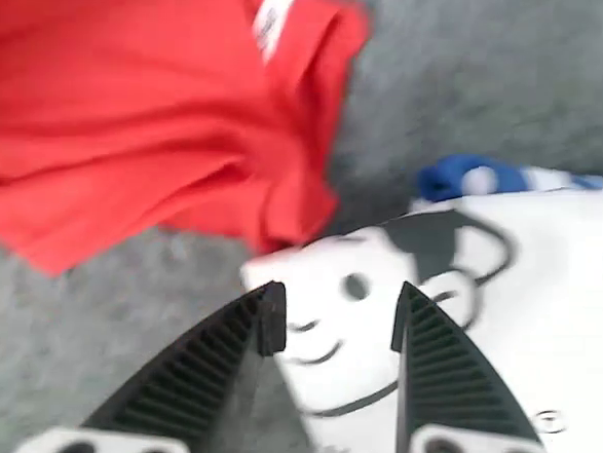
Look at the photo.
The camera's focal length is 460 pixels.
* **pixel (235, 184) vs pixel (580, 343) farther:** pixel (235, 184)
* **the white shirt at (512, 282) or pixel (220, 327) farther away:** white shirt at (512, 282)
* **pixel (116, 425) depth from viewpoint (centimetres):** 7.8
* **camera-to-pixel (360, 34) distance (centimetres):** 18.3
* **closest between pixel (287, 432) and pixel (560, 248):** pixel (560, 248)
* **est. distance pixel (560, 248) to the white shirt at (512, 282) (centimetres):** 1.8
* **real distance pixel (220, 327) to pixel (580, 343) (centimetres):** 11.7
